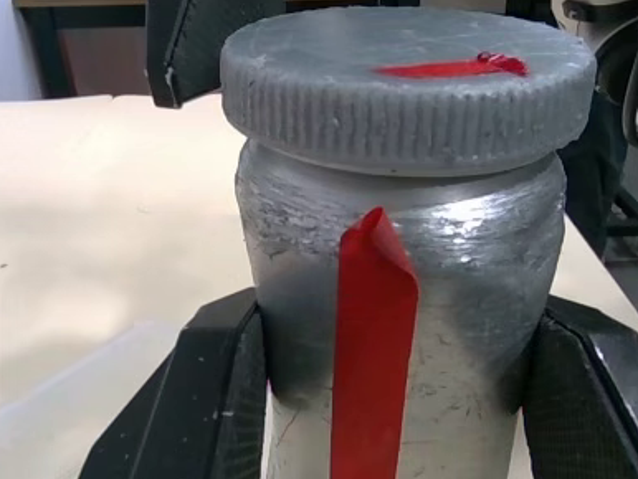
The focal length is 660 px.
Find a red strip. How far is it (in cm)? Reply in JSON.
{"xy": [376, 276], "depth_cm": 7.3}
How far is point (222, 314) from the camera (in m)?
0.086
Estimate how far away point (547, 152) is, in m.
0.073
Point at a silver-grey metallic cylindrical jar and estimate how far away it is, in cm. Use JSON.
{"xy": [366, 111], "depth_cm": 6.6}
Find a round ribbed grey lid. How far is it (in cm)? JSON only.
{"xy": [306, 93], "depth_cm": 6.7}
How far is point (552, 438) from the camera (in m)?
0.082
